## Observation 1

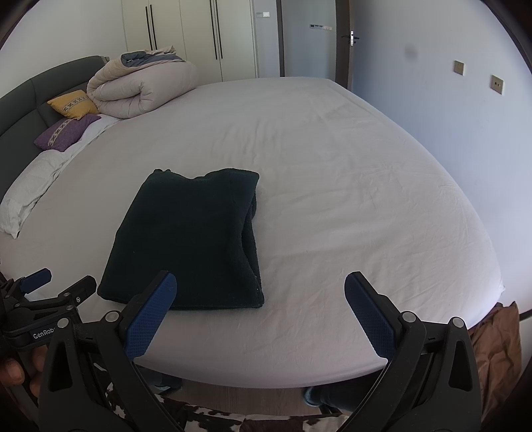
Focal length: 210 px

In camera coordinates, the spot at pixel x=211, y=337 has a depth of 5.8 inches.
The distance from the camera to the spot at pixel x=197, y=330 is 6.0 inches.
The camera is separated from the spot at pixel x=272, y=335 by 5.8 inches.
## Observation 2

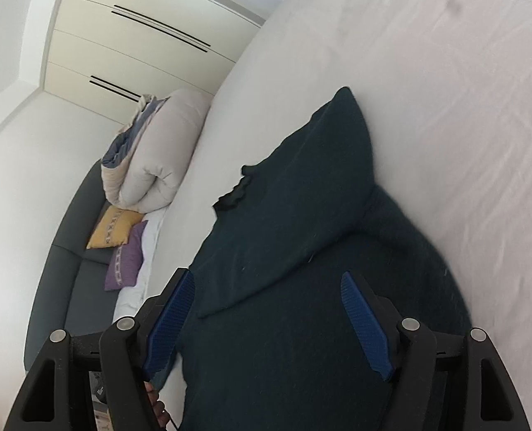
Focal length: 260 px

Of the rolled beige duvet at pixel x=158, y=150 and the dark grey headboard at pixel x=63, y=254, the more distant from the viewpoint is the dark grey headboard.
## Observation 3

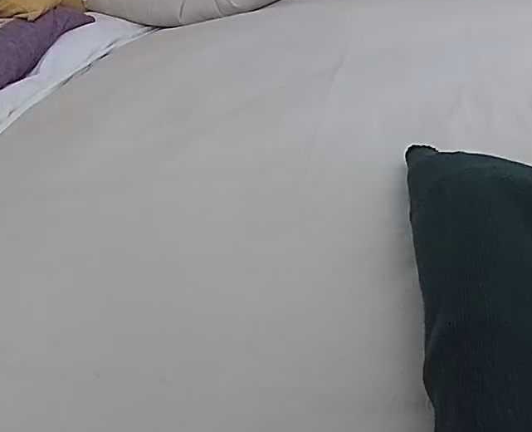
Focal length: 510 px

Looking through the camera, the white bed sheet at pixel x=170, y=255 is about 14.4 inches away.
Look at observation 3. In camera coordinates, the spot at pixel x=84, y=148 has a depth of 23.9 inches.
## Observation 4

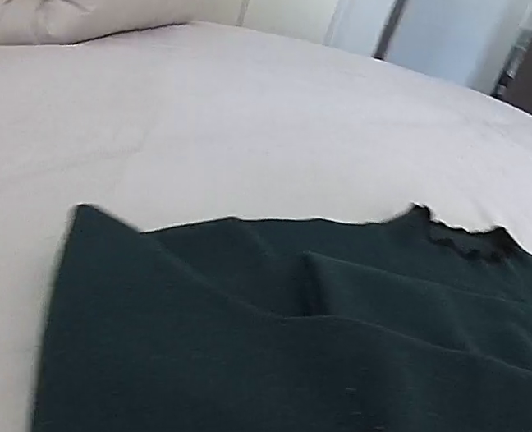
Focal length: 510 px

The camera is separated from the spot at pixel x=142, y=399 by 7.6 inches.
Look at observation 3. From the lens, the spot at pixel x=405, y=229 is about 13.1 inches away.
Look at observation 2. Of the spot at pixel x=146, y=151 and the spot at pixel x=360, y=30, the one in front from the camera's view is the spot at pixel x=360, y=30.
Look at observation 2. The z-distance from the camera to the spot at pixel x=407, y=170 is 7.0 inches.
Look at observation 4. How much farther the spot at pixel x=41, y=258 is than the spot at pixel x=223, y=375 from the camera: 3.2 inches.
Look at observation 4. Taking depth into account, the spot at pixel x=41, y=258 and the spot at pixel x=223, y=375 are 6.1 inches apart.
